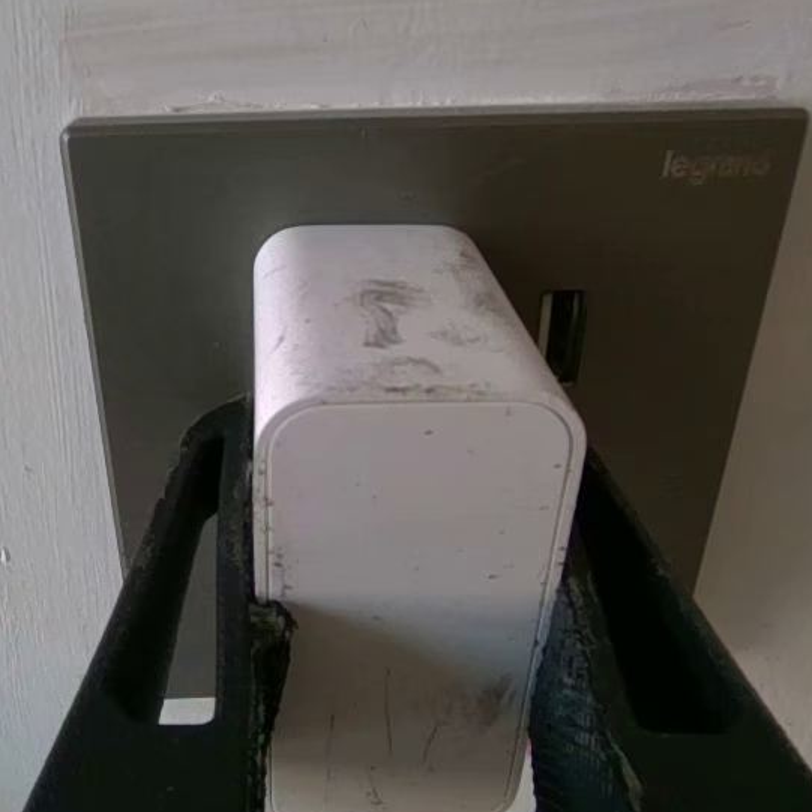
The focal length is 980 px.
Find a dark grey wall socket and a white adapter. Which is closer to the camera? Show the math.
Dark grey wall socket: at (616, 204), depth ≈ 11.6 cm
White adapter: at (415, 422), depth ≈ 8.7 cm
Depths: 8.7 < 11.6
Answer: white adapter
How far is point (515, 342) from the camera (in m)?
0.095
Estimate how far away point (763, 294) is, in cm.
12.3
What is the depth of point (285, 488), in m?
0.091
